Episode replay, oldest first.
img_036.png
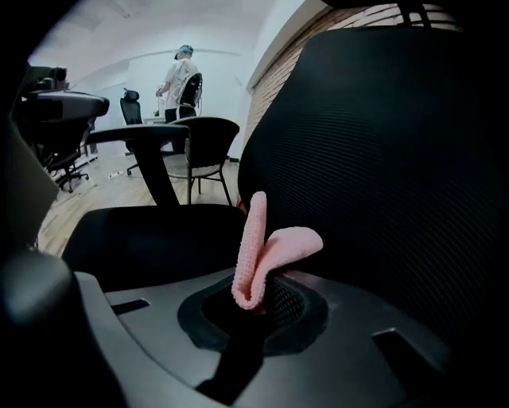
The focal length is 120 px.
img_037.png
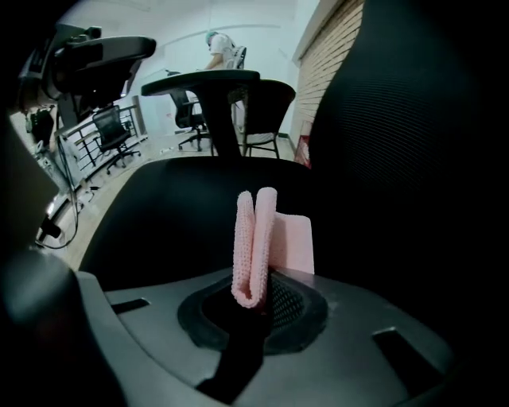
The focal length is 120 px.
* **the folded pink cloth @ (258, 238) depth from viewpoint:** 9.2 cm
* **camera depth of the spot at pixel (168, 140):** 216.8 cm
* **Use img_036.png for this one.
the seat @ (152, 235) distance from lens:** 18.4 cm
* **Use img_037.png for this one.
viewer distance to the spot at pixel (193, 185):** 19.5 cm
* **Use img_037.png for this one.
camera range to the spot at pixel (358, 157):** 13.5 cm
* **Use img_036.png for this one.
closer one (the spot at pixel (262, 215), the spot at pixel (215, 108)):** The spot at pixel (262, 215)
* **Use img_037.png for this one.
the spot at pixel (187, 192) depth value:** 18.5 cm
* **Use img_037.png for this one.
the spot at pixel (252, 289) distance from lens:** 7.4 cm
